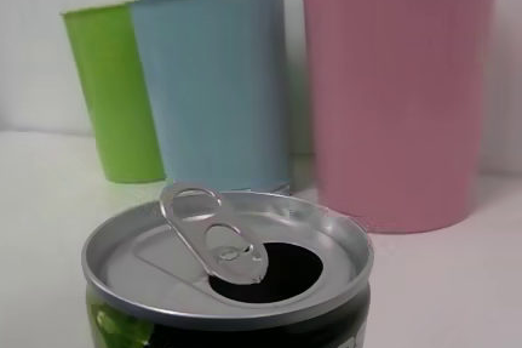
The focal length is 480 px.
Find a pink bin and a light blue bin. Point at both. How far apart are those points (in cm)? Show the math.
Pink bin: pixel (397, 73), depth ~ 36.0 cm
Light blue bin: pixel (218, 80), depth ~ 44.6 cm
Offset across the image ~ 13.9 cm
Depth offset = 44.6 - 36.0 = 8.6 cm
Straight-line distance = sqrt(offset across the image**2 + depth offset**2) = sqrt(13.9**2 + 8.6**2) = 16.3 cm
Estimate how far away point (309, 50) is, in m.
0.407
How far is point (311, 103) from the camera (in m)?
0.432
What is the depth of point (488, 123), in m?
0.503
